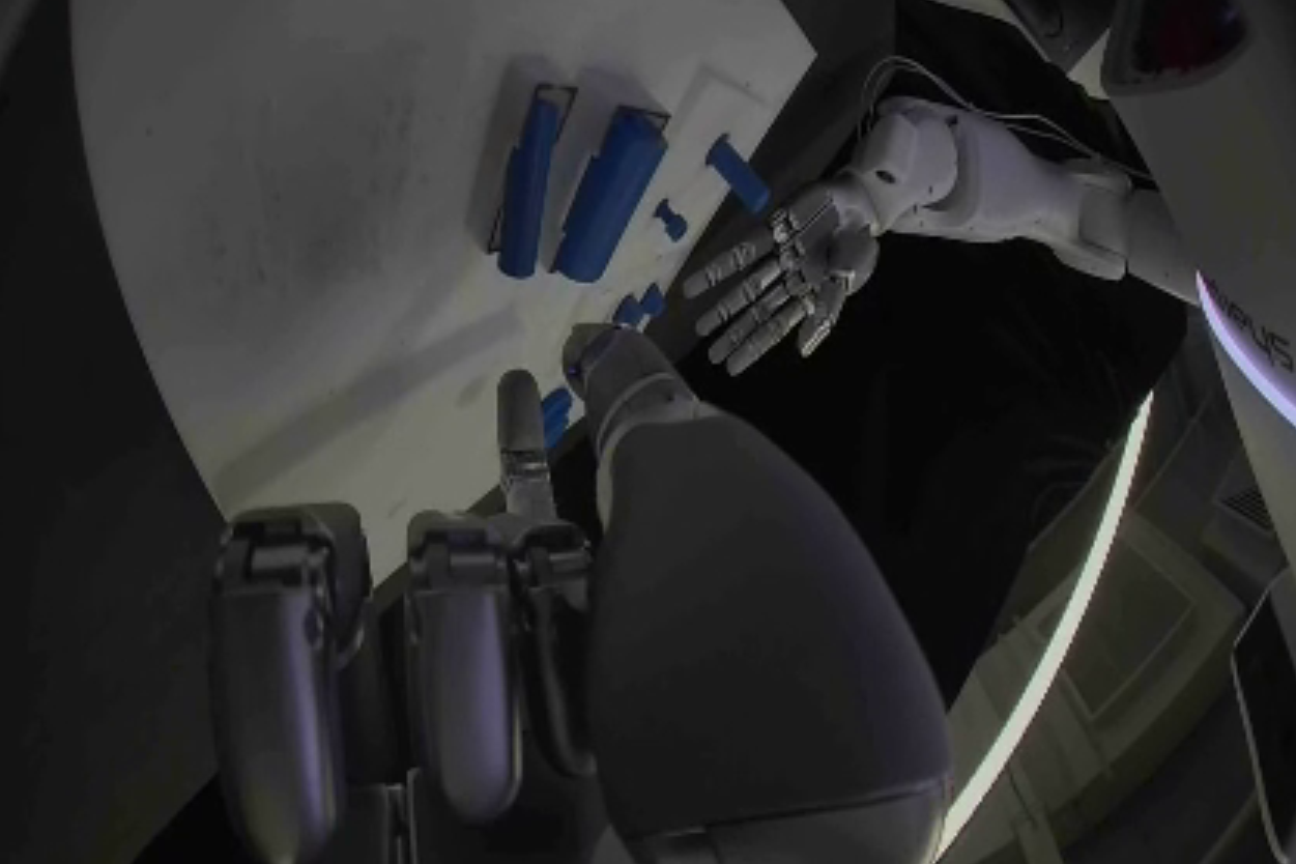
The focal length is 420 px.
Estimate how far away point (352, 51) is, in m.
0.07
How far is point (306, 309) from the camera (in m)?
0.11
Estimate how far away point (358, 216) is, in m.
0.10
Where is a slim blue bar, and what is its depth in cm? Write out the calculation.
Location: (613, 184)
Edges: (569, 274), (647, 118)
Size in pixels = √((647 - 569)² + (274 - 118)²) = 174 px
True size ≈ 6.4 cm
Distance = focal length · true size / size in pixels = 420 · 6.4 / 174 = 15.4 cm
